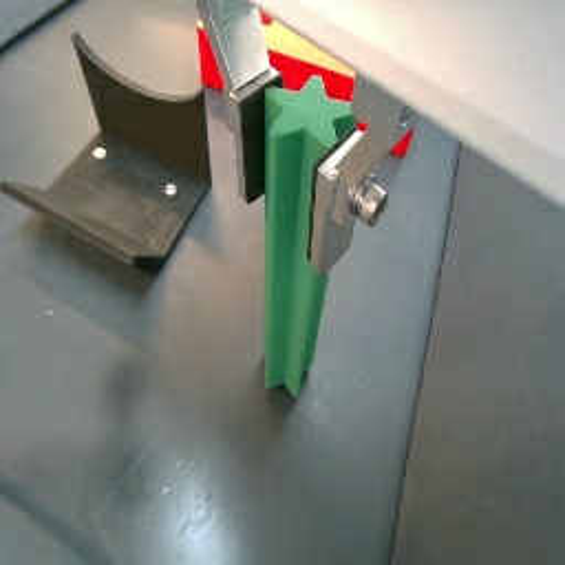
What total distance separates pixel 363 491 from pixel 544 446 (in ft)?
0.321

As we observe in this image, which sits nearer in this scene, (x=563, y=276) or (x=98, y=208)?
(x=563, y=276)

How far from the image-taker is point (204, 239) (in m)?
0.291

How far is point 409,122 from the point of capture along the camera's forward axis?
0.093 metres

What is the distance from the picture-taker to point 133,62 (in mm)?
392

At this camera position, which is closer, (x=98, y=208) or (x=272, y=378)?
(x=272, y=378)

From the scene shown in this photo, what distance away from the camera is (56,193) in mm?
293

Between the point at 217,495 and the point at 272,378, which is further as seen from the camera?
the point at 272,378

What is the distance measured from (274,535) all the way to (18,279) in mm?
236

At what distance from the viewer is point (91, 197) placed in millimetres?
293

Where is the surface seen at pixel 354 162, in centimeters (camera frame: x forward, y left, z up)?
(10.6, -2.4, 2.8)

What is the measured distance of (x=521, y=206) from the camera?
0.259 metres

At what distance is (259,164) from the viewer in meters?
0.149

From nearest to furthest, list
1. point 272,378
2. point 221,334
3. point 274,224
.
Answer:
point 274,224 < point 272,378 < point 221,334

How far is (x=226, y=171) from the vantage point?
0.327 m

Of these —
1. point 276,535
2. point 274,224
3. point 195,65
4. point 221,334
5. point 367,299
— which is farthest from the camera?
point 195,65

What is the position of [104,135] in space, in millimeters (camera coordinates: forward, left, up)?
(325, 163, 105)

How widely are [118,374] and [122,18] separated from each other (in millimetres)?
366

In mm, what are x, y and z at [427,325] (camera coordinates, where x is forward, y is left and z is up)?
(269, -118, -25)

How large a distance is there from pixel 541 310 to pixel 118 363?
0.903ft

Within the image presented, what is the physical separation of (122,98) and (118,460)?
0.217 metres

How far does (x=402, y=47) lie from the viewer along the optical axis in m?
0.066

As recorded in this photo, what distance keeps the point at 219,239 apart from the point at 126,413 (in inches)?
4.89
